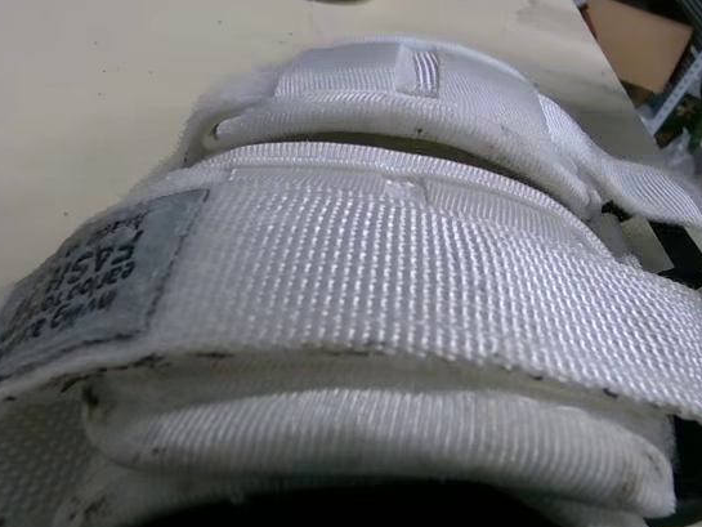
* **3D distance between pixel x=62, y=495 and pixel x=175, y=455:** 2.9 centimetres
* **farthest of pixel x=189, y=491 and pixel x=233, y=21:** Pixel x=233, y=21
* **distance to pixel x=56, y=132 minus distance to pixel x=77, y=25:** -3.4 centimetres
